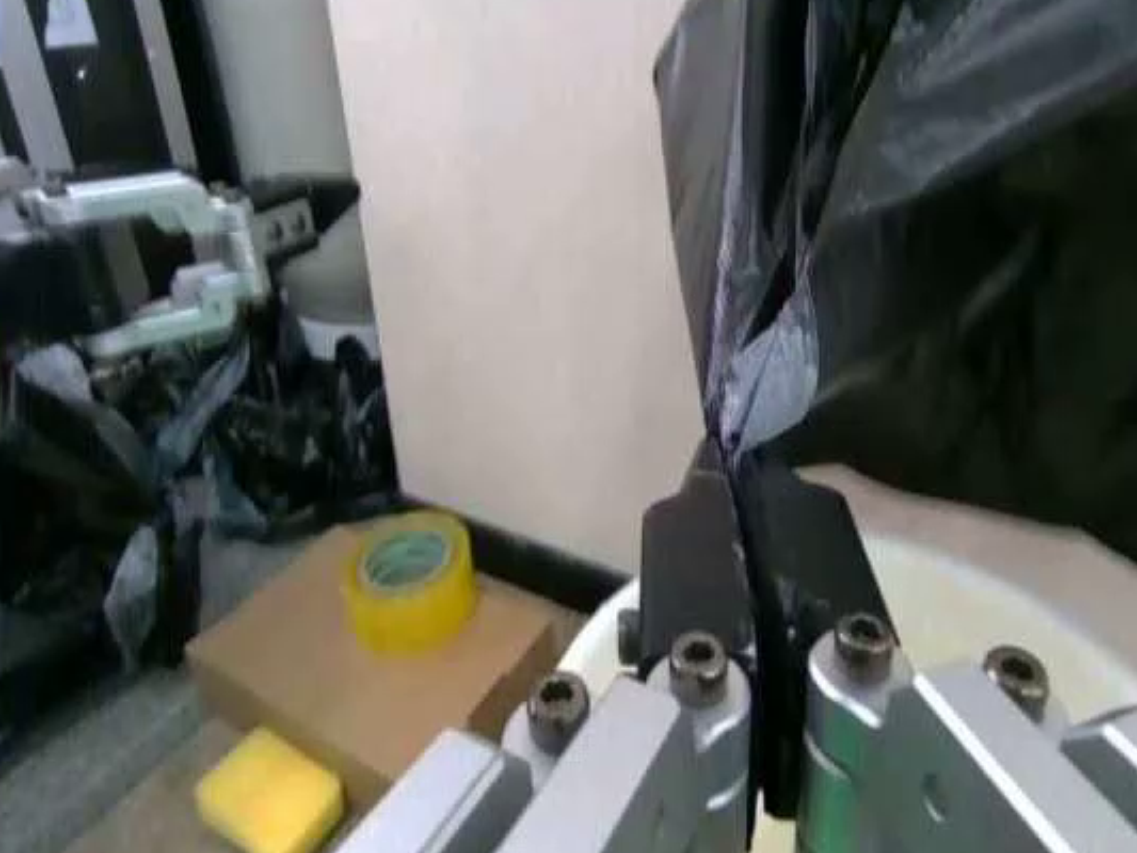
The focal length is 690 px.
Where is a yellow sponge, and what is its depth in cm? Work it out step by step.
Location: (267, 798)
Endpoints: (223, 759), (321, 842)
Apparent size = √((321 - 223)² + (842 - 759)²) = 128 px
Physical size ≈ 11.1 cm
Distance = focal length · physical size / apparent size = 690 · 11.1 / 128 = 59.8 cm
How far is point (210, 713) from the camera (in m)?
0.67
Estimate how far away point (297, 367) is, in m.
1.12
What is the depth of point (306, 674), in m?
0.63
